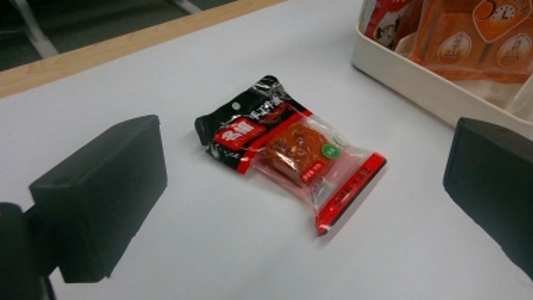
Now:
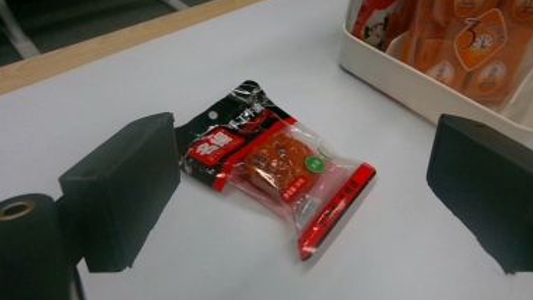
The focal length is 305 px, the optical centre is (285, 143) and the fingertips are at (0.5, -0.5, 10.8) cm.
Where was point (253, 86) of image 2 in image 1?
[273, 80]
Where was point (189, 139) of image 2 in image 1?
[215, 127]
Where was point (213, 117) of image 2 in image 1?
[236, 107]
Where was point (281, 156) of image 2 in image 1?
[300, 143]
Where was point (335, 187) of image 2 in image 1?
[348, 173]
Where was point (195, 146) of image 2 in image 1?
[220, 133]
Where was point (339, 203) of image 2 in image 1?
[352, 188]
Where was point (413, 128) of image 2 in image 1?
[421, 122]
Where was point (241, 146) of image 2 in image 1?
[262, 134]
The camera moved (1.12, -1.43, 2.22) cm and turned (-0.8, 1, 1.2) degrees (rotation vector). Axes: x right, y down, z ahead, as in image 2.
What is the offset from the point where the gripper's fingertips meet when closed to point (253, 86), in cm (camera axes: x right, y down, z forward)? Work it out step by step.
Same point in image 1: (273, 80)
Lens distortion: small
Without the rotation = (273, 80) rotated by (0.8, -1, -1.2) degrees = (266, 76)
Shift in x = 266 - 253 = 13 px
Pixels from centre = 266 - 285 = -19 px
Depth = (focal length × move right - pixels from centre × move ahead) / shift = (305 × 1.12 - (-19) × 2.22) / 13 = (341.6 - (-42.18)) / 13 = 383.78 / 13 = 29.5 cm
Right of the camera = (x - centre x) × depth / focal length = (253 - 285) × 29.5 / 305 = -3.1 cm
Down from the camera = (y - centre y) × depth / focal length = (86 - 143) × 29.5 / 305 = -5.5 cm
Offset = (right, down, depth) - fingertips = (-3.1, -5.5, 29.5) - (0.5, -0.5, 10.8) = (-3.6, -5.0, 18.7) cm
Would closing now pinch that exact spot? no
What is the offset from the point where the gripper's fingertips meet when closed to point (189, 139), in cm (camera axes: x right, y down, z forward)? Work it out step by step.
Same point in image 1: (215, 127)
Lens distortion: small
Without the rotation = (215, 127) rotated by (0.8, -1, -1.2) degrees = (209, 124)
Shift in x = 209 - 189 = 20 px
Pixels from centre = 209 - 285 = -76 px
Depth = (focal length × move right - pixels from centre × move ahead) / shift = (305 × 1.12 - (-76) × 2.22) / 20 = (341.6 - (-168.72)) / 20 = 510.32 / 20 = 25.5 cm
Right of the camera = (x - centre x) × depth / focal length = (189 - 285) × 25.5 / 305 = -8.0 cm
Down from the camera = (y - centre y) × depth / focal length = (139 - 143) × 25.5 / 305 = -0.3 cm
Offset = (right, down, depth) - fingertips = (-8.0, -0.3, 25.5) - (0.5, -0.5, 10.8) = (-8.5, 0.2, 14.7) cm
Would closing now pinch that exact spot? no
